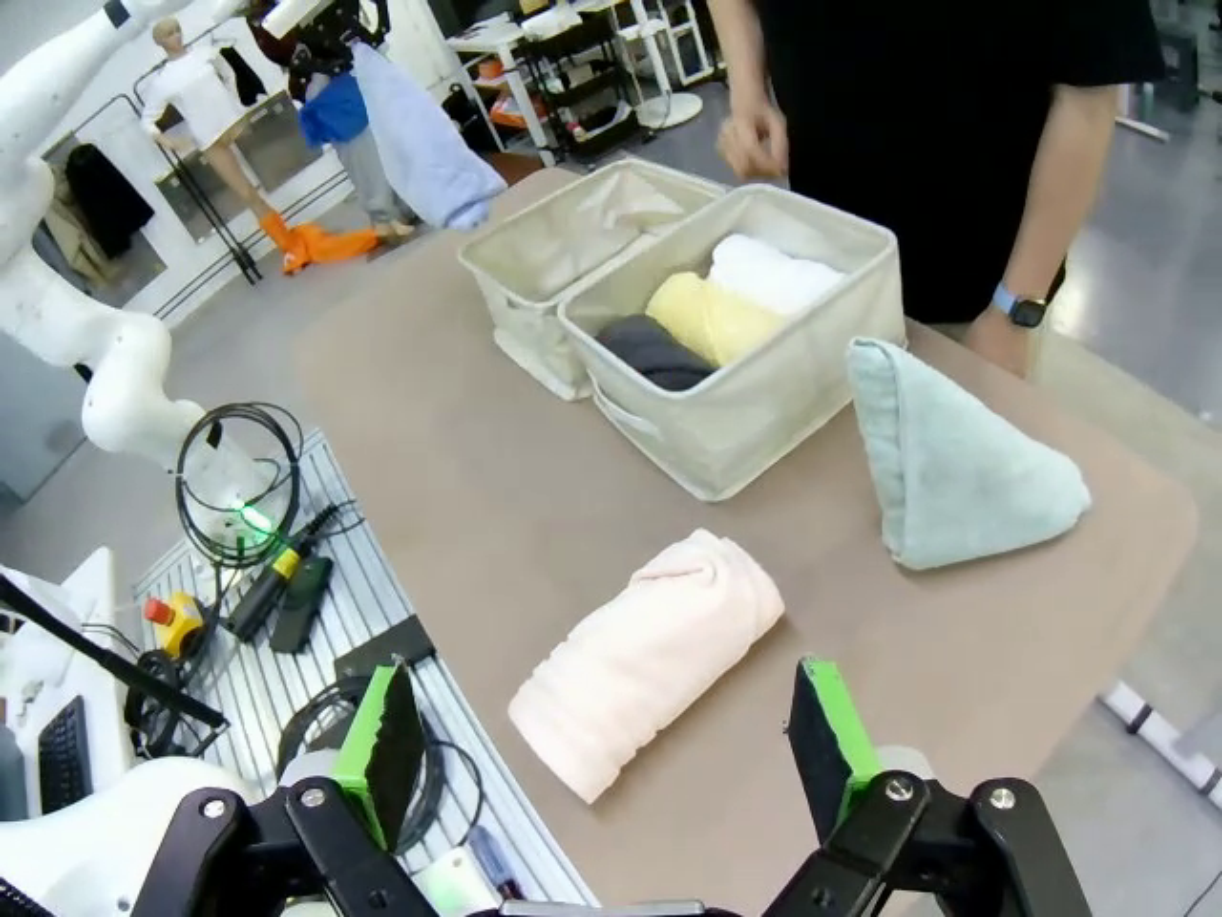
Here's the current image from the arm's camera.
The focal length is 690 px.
Question: Is the pink roll more than 6 cm in width? Answer yes or no.
Answer: Yes.

Question: Which one is closer up, the pink roll or the stop button?
Answer: the pink roll

Question: The pink roll, length end to end in centimetres?
Answer: Estimated 21.5 cm.

